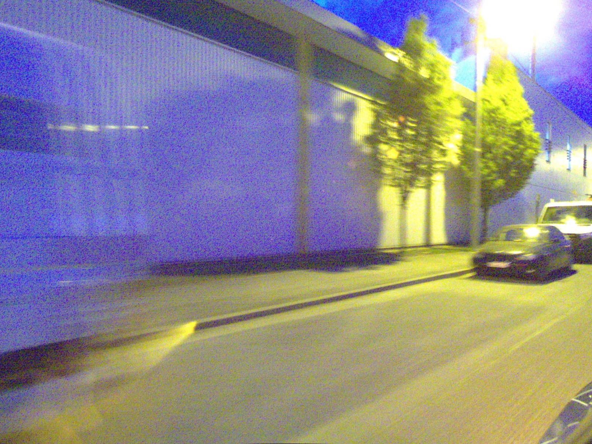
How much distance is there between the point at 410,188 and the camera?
13735mm

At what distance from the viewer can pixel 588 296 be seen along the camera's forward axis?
7.50 metres

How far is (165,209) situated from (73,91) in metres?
7.09

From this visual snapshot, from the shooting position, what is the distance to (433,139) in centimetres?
1299

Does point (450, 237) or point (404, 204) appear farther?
point (450, 237)

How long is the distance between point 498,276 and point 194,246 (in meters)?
8.24

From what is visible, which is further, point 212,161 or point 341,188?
point 341,188

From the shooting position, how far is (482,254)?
10229mm

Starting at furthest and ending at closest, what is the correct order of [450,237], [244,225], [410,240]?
[450,237]
[410,240]
[244,225]

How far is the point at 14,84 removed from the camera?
2018mm

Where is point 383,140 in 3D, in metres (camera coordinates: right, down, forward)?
(2.94, -2.66, 12.45)

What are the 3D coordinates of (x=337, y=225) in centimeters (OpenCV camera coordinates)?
(148, 11, 1334)

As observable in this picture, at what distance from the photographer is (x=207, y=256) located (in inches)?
388

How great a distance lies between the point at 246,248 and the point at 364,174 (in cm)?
600

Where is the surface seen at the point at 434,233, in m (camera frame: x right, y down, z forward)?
(6.66, 0.51, 17.91)

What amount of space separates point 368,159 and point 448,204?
22.0 ft

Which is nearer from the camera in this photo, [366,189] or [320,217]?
[320,217]

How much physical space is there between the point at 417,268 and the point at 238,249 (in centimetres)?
514

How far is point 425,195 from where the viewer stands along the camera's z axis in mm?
17367

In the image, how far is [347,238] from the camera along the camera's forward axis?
13716mm

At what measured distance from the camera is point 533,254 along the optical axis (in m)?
9.37

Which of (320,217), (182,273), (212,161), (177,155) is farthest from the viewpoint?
(320,217)

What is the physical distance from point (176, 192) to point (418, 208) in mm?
11575
